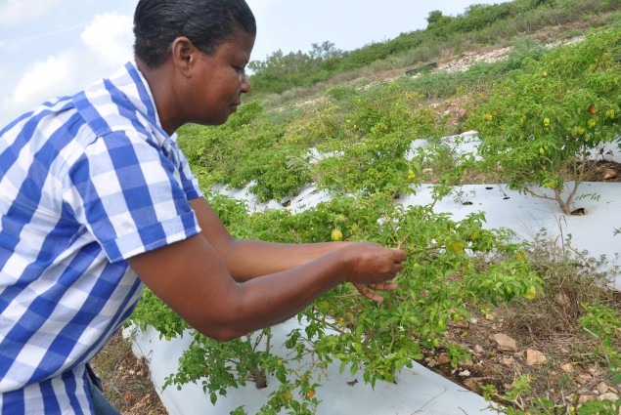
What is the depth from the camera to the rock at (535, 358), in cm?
262.3
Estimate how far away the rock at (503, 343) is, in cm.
280.3
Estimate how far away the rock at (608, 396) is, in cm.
231.0
